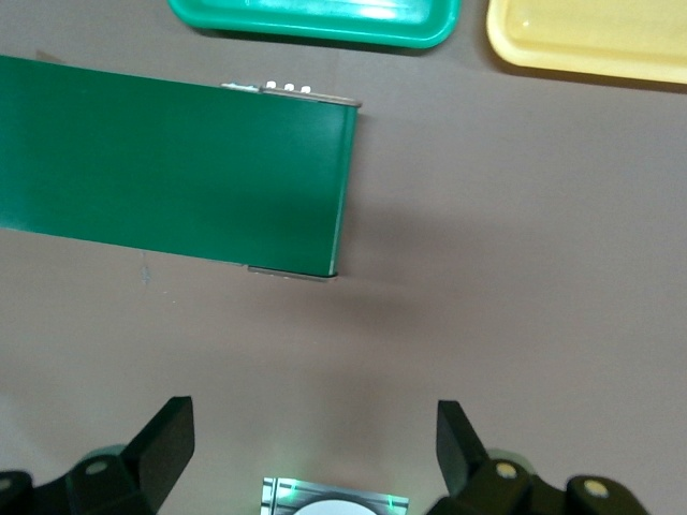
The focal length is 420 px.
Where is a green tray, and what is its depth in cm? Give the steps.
Pixel: (415, 24)
Edge pixels: (189, 24), (454, 24)
Apparent size = 454 - 189 = 265 px
Actual size ≈ 23.1 cm
Depth = focal length * actual size / apparent size = 420 * 23.1 / 265 = 36.6 cm
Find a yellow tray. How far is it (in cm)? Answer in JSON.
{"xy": [620, 38], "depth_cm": 36.5}
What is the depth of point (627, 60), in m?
0.357
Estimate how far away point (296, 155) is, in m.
0.347
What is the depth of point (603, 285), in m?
0.440
